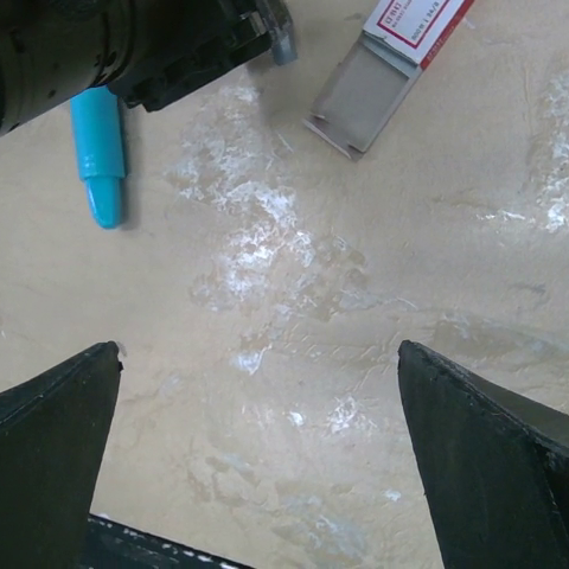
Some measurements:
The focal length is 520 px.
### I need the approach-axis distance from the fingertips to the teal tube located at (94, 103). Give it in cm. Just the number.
25.3

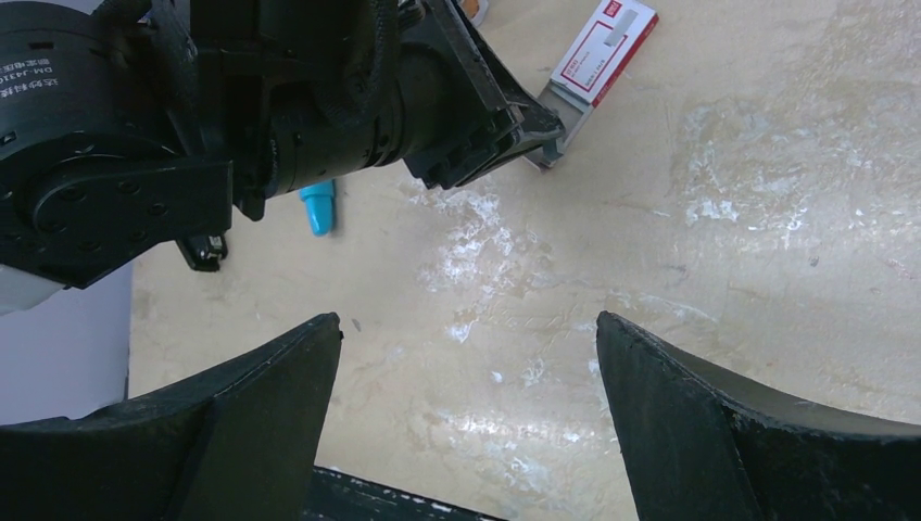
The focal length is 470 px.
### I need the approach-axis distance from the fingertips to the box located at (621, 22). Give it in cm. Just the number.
25.1

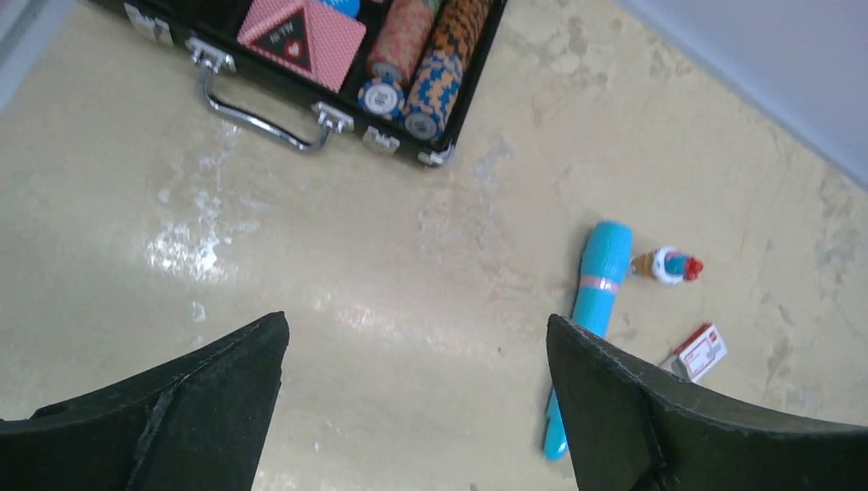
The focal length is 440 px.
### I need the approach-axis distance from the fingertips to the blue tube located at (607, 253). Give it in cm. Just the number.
20.0

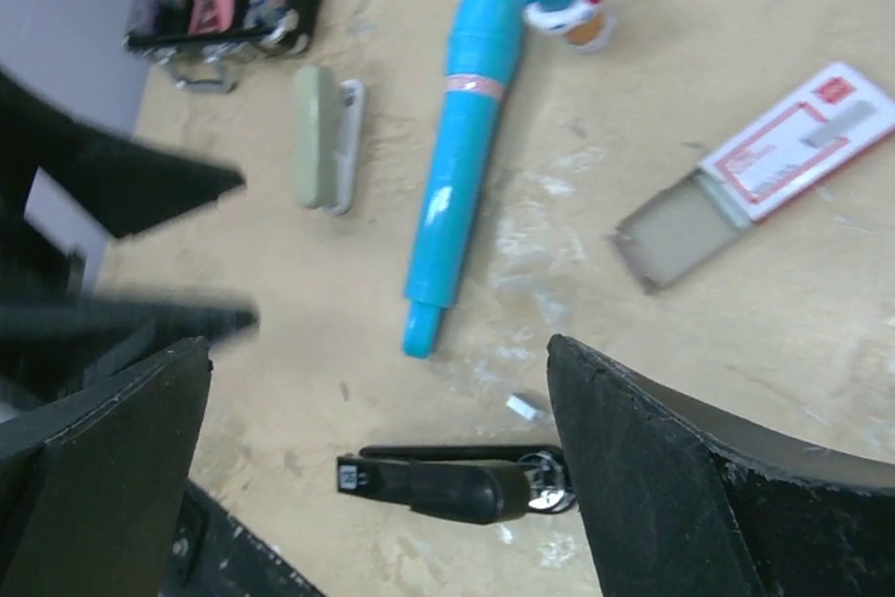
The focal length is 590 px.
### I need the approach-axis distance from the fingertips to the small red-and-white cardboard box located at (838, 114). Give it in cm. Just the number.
14.2

